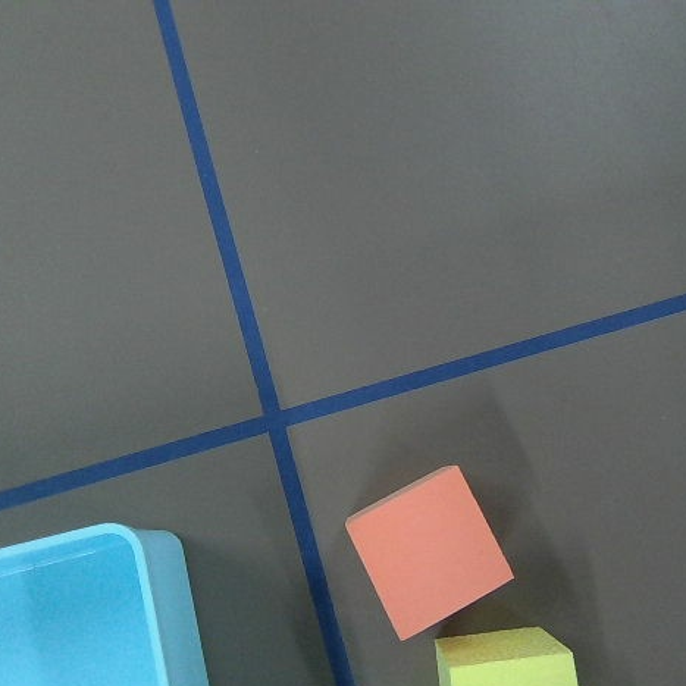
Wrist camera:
1. Checking: how far is the yellow cube located at column 514, row 667 from my camera right now? Don't use digits.
thirty-two centimetres
2. How much is the width of the orange cube located at column 429, row 551? Don't use digits.
six centimetres
3. How far does the orange cube located at column 429, row 551 lie from the point of view of this shot? Don't use digits.
thirty-three centimetres
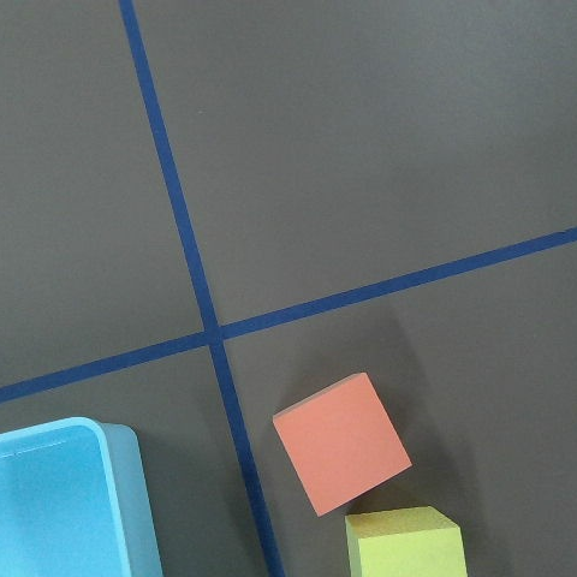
4. Checking: how far is the yellow cube located at column 416, row 541 from my camera right now? Don't use digits.
thirty-two centimetres
5. How far does the orange cube located at column 339, row 435 lie from the point of view of this shot? Don't use digits.
thirty-three centimetres
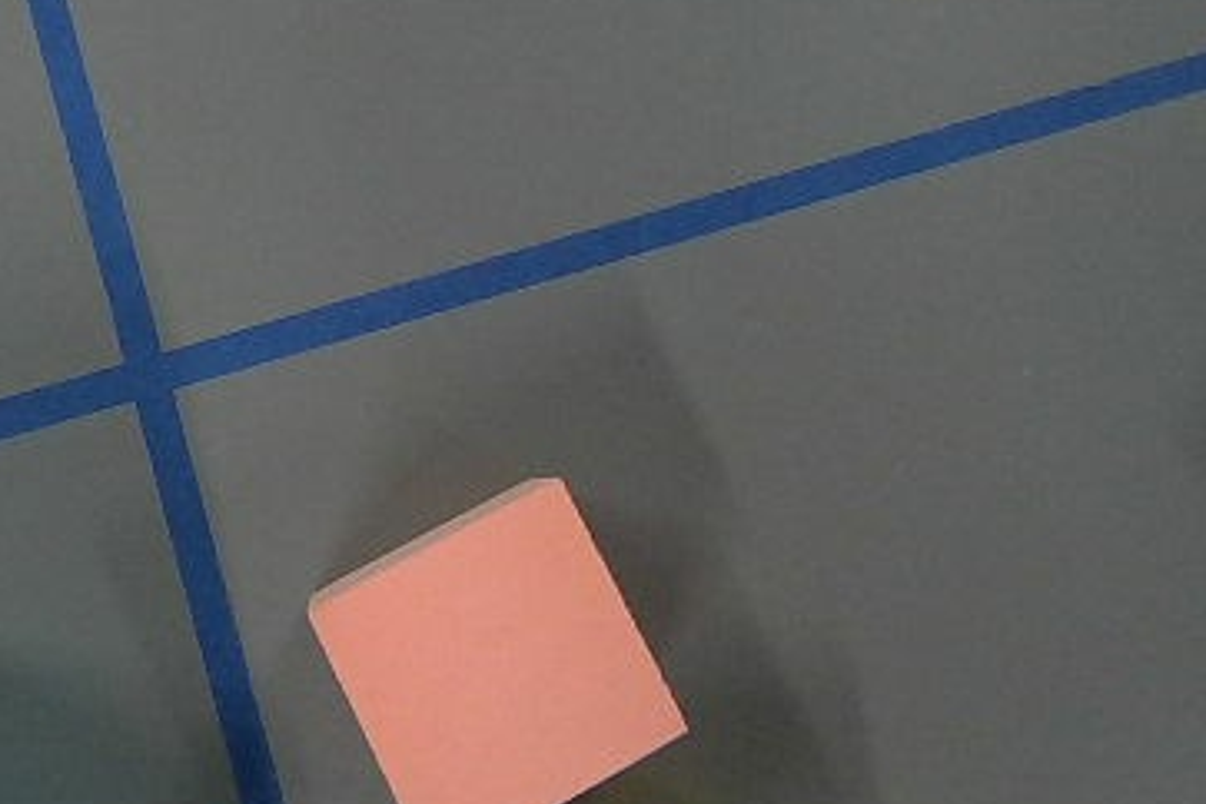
6. Checking: how far is the orange cube from my camera right now? Don't use digits.
thirty-three centimetres
